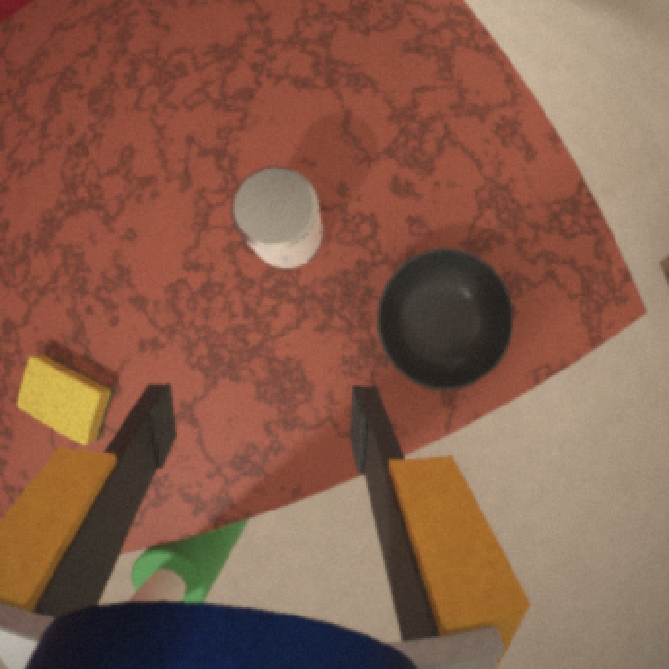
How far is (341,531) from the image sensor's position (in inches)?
49.49

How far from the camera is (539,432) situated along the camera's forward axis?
1.25 m

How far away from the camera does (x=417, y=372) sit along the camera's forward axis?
452mm

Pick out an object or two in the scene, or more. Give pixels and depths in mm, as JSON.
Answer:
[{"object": "sponge", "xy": [65, 399], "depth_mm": 448}, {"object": "bowl", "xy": [444, 319], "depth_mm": 474}, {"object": "can", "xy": [279, 216], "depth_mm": 371}]

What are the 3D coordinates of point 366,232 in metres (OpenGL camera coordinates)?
(0.034, 0.106, -0.480)

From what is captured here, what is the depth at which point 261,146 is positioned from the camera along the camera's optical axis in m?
0.48

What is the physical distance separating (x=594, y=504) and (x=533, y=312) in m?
1.13

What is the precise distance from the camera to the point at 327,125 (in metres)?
0.48

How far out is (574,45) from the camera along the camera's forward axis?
1.26 m

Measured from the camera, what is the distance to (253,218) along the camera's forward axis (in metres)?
0.37

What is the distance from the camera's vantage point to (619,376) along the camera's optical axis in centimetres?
125.1

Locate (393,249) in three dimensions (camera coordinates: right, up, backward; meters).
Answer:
(0.063, 0.087, -0.480)

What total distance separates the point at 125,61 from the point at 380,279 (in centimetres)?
43.1

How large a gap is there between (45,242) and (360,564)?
1180 millimetres
